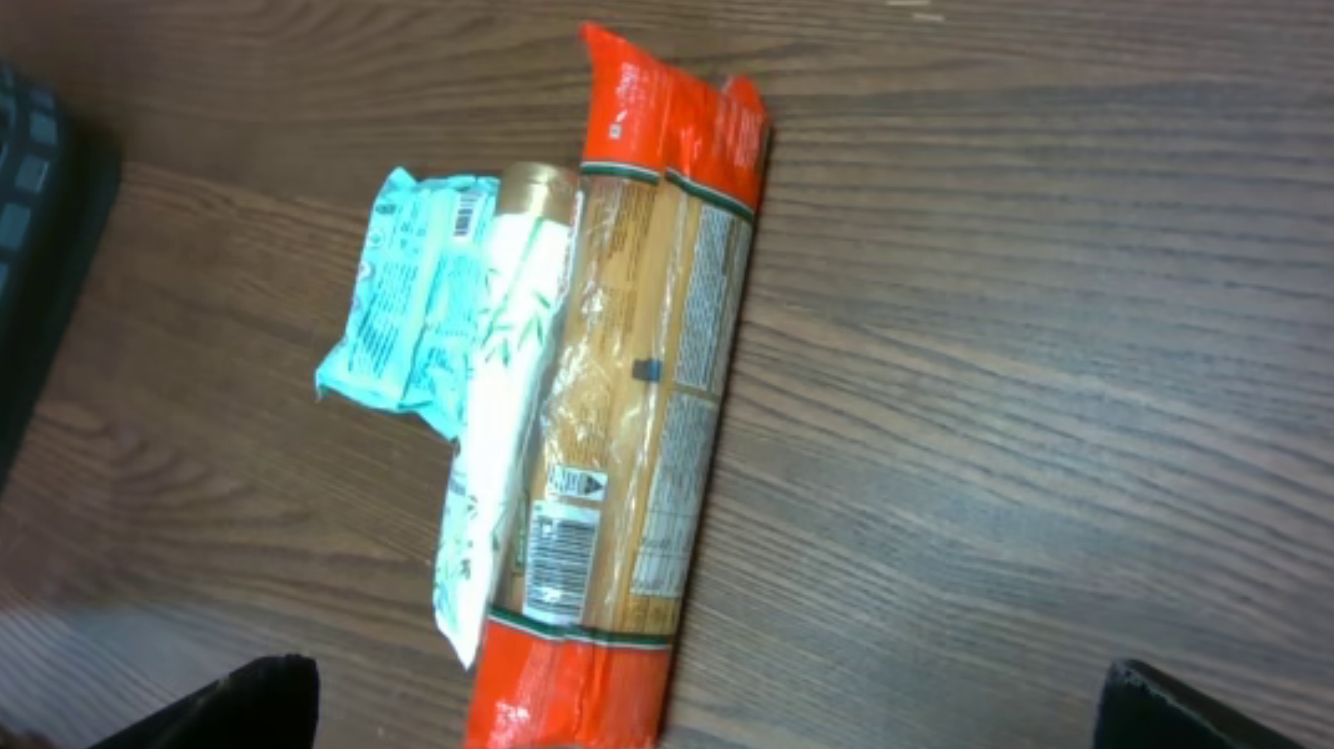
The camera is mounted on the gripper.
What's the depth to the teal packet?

381 millimeters from the camera.

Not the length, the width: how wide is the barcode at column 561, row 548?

About 24 millimeters.

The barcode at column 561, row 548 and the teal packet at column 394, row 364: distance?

The distance is about 139 millimeters.

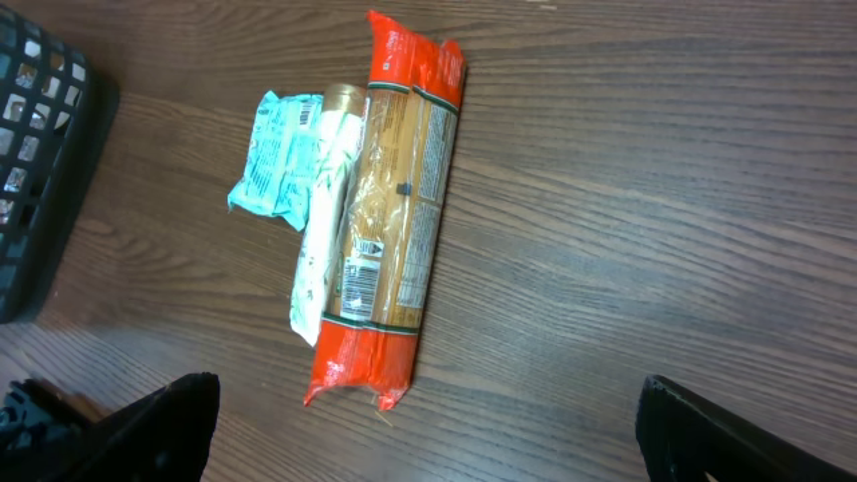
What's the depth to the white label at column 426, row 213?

342 millimeters from the camera.

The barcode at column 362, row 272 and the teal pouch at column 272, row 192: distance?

The distance is about 134 millimeters.

